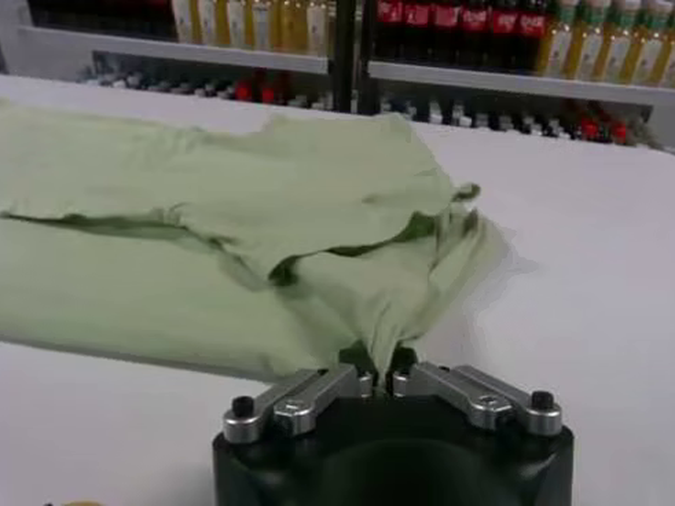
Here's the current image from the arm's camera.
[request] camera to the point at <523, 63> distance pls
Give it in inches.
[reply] 44.4
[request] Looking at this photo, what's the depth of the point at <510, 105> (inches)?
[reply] 46.6
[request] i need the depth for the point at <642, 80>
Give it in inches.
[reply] 42.9
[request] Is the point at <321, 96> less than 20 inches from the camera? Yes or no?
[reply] No
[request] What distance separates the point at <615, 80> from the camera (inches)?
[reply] 43.3
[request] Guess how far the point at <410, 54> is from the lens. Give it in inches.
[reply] 45.5
